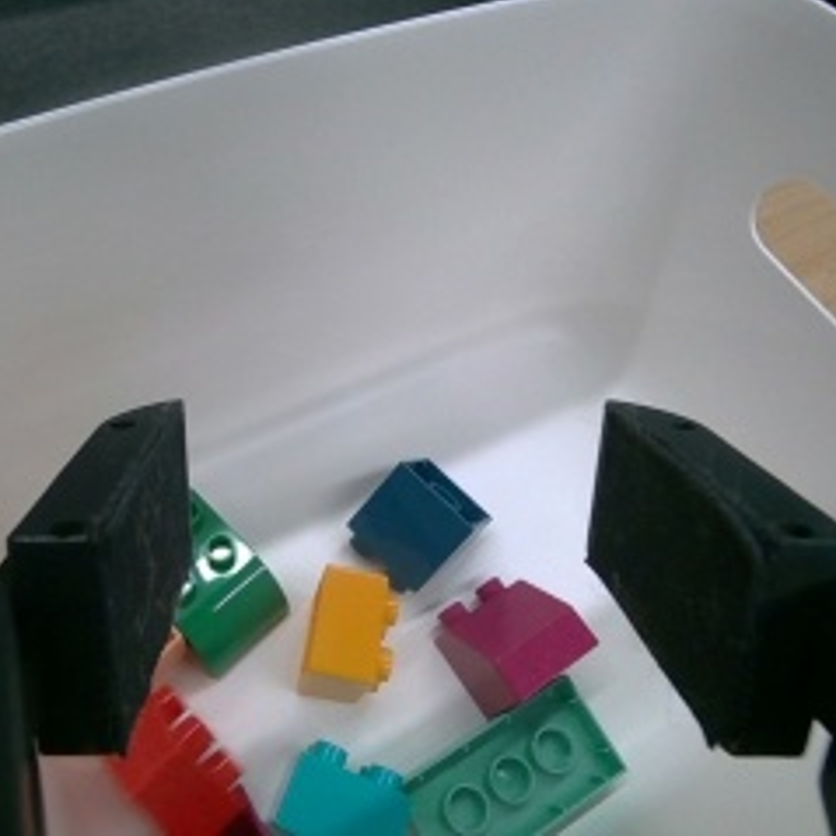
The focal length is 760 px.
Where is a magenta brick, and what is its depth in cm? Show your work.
Position in the image: (512, 641)
Edges: (456, 673), (561, 603)
Apparent span = √((561 − 456)² + (673 − 603)²) = 126 px
True span ≈ 3.9 cm
Depth = focal length × true span ÷ apparent span = 760 × 3.9 ÷ 126 = 23.5 cm
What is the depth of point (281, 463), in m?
0.27
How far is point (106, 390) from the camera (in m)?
0.22
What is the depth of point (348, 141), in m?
0.19
